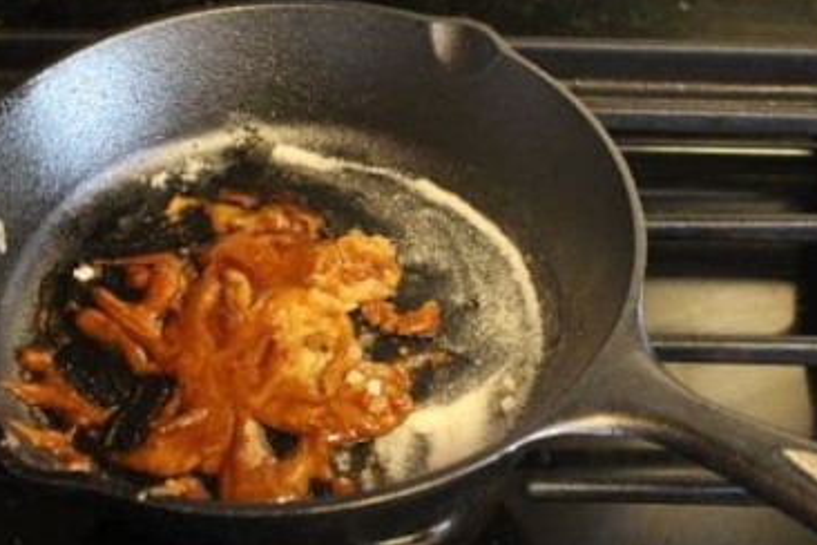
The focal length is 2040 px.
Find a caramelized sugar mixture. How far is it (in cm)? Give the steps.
Pixel: (242, 354)
Edge pixels: (14, 425), (434, 300)
Size in the image = √((434 − 14)² + (425 − 300)²) = 438 px
Actual size ≈ 15.1 cm
Depth = focal length × actual size ÷ size in the image = 2040 × 15.1 ÷ 438 = 70.3 cm
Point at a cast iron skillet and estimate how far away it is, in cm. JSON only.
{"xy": [396, 128], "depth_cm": 77.3}
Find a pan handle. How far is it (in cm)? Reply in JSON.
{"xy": [786, 470], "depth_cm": 58.6}
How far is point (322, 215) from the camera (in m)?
0.759
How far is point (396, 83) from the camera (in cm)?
76.5
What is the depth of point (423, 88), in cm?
76.2
